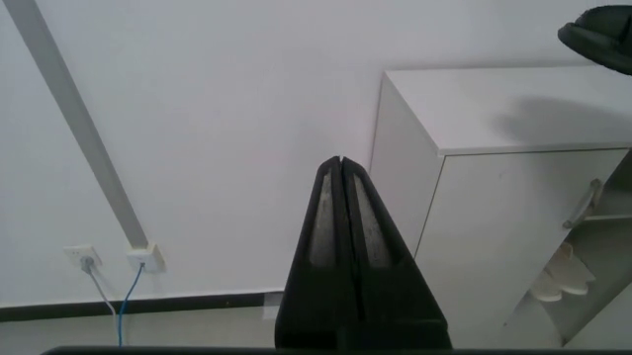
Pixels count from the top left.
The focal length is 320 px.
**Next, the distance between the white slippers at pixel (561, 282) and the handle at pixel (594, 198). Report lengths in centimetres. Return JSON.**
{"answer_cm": 35.3}

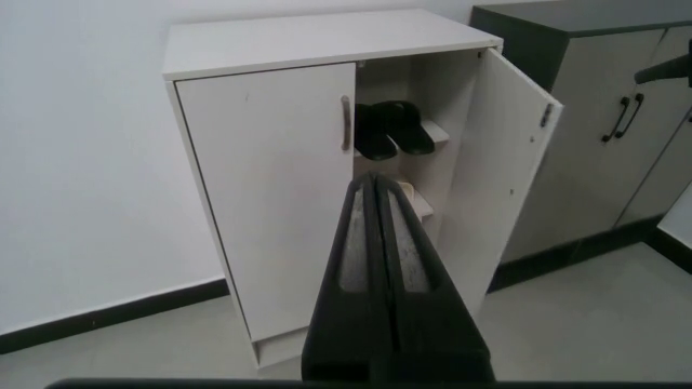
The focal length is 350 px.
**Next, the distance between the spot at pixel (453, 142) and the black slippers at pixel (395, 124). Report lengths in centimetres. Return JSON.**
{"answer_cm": 12.1}

